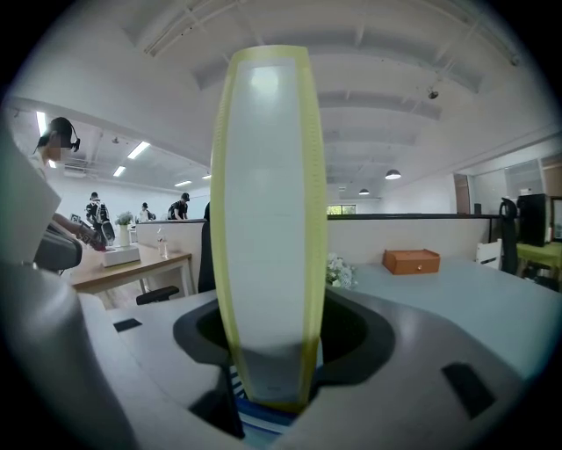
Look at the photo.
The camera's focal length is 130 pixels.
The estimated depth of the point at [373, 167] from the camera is 454.8 cm.
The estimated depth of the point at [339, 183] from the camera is 540.6 cm.
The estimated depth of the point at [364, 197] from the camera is 507.2 cm.
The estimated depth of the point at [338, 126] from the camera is 302.2 cm.
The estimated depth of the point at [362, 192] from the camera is 507.2 cm.
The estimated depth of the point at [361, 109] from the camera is 231.6 cm.
